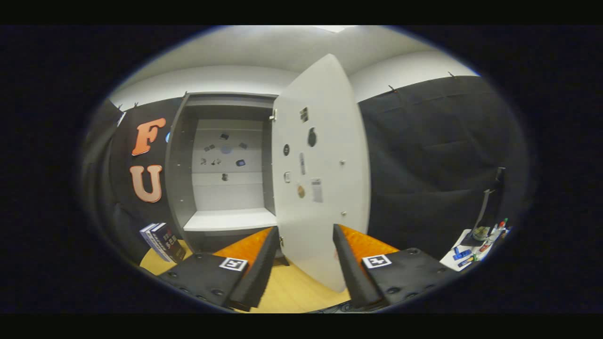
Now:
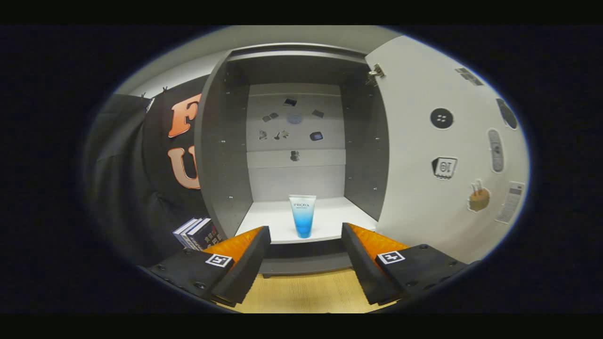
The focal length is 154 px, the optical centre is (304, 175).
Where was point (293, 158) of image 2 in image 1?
[223, 179]
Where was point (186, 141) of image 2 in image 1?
[148, 161]
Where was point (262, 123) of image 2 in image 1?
[203, 152]
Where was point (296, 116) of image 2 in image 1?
[227, 147]
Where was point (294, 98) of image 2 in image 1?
[227, 133]
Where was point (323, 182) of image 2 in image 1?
[245, 197]
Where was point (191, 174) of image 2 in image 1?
[148, 190]
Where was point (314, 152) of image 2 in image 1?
[239, 174]
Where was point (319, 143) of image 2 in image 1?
[242, 168]
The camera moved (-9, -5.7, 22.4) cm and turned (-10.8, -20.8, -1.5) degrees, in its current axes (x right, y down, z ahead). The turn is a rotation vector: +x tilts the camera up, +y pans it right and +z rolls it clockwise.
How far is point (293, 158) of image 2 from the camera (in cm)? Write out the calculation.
Match in image 1: (223, 179)
Lens distortion: too large to triangulate
Depth ≈ 57.4 cm
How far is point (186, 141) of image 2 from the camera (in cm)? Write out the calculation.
Match in image 1: (148, 161)
Lens distortion: too large to triangulate
Depth ≈ 73.7 cm
